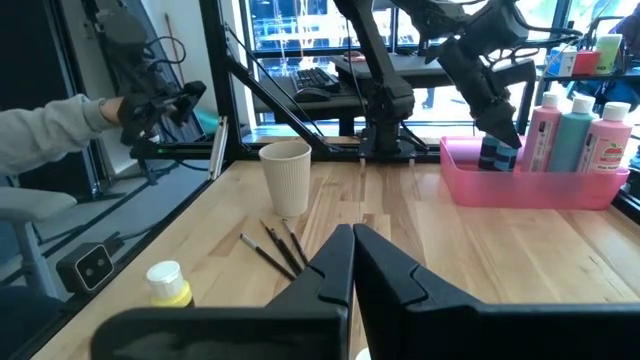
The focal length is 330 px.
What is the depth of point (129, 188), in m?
2.57
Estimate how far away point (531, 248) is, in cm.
43.8
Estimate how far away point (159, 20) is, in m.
3.21
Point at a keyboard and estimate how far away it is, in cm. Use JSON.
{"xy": [312, 78], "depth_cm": 122.3}
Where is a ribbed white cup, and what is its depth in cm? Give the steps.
Position in the image: (287, 191)
Opposite edges: (285, 142), (285, 216)
Size in pixels = 216 − 142 = 74 px
True size ≈ 12.3 cm
Distance = focal length × true size ÷ size in pixels = 330 × 12.3 ÷ 74 = 54.9 cm
